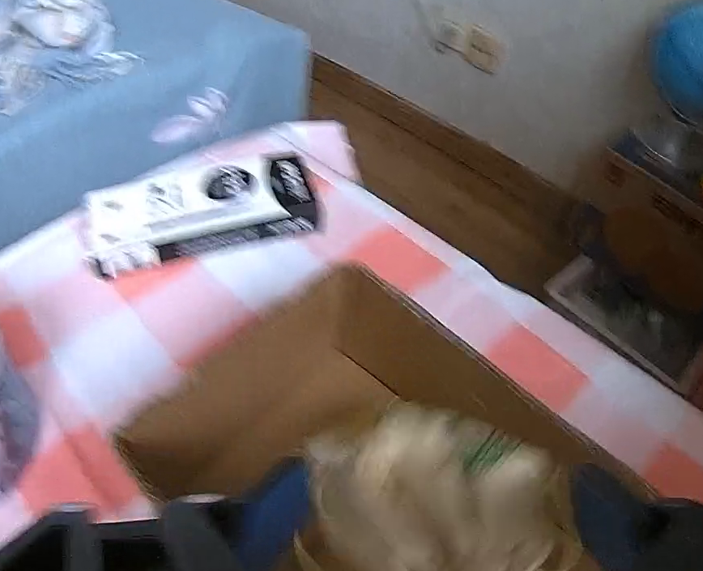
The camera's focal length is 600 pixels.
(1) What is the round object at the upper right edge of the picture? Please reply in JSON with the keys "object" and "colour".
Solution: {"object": "ball-shaped item", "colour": "blue"}
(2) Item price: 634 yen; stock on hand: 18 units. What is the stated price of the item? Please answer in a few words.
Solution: 634 yen
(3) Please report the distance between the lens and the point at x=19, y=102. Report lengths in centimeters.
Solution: 66.5 cm.
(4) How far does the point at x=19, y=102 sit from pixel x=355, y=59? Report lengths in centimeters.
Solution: 99.6 cm.
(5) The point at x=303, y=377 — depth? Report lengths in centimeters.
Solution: 29.8 cm.
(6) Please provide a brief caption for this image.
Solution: Gripper over a carton on checked cloth
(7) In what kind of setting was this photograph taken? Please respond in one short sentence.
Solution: The photograph was taken indoors, in a room with a pale wall and a wood-toned floor.
